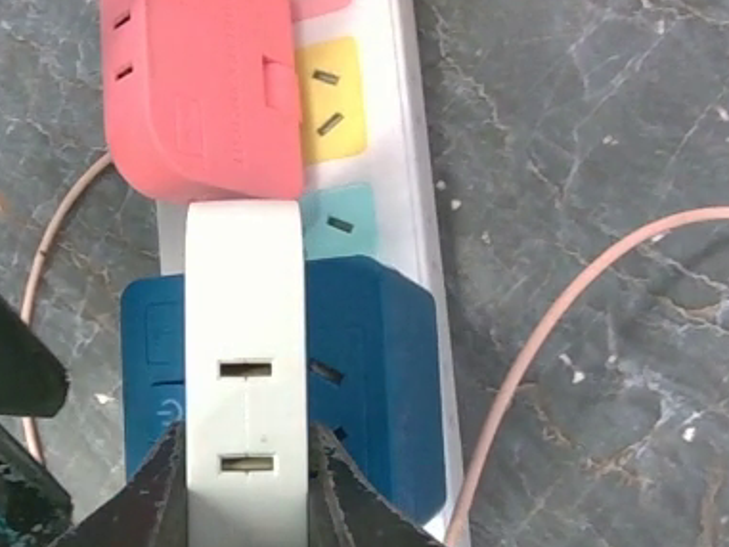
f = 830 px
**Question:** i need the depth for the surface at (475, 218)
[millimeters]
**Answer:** About 250 mm.

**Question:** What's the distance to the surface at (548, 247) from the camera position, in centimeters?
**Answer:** About 24.4 cm from the camera.

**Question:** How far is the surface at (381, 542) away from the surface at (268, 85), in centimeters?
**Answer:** Roughly 15.0 cm in a straight line.

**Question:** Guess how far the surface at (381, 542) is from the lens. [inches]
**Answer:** 3.5 in or so.

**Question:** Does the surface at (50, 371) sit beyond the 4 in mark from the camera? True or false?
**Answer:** True.

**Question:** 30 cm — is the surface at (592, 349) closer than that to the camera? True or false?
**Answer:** True.

